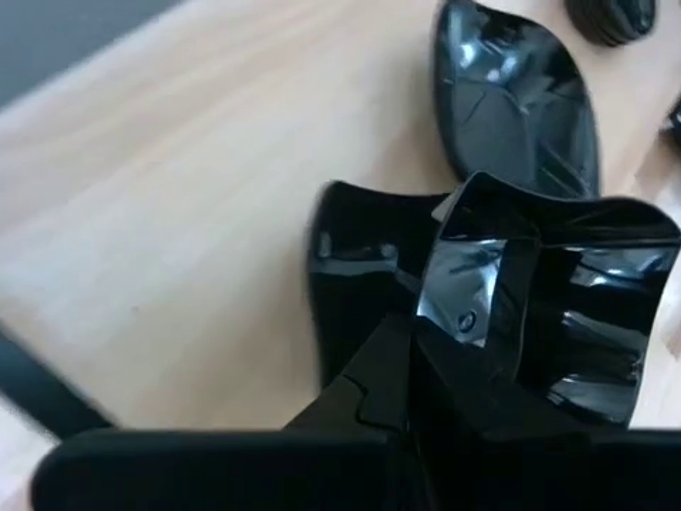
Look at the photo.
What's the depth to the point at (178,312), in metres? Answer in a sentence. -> Relative to the camera, the point at (178,312) sits at a depth of 0.146 metres.
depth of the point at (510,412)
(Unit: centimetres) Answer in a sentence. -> The point at (510,412) appears at a camera distance of 6.1 centimetres.
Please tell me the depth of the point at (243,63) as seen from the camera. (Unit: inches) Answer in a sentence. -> In camera coordinates, the point at (243,63) has a depth of 6.5 inches.
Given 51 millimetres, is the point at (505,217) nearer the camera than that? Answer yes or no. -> no
